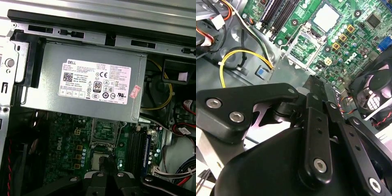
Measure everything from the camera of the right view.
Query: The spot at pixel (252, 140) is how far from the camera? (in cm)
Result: 22.6 cm.
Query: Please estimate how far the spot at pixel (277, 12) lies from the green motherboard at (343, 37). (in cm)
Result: 11.9 cm.
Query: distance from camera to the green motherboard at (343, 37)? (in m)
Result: 0.275 m.
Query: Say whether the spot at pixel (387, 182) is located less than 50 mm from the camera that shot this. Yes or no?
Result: No.
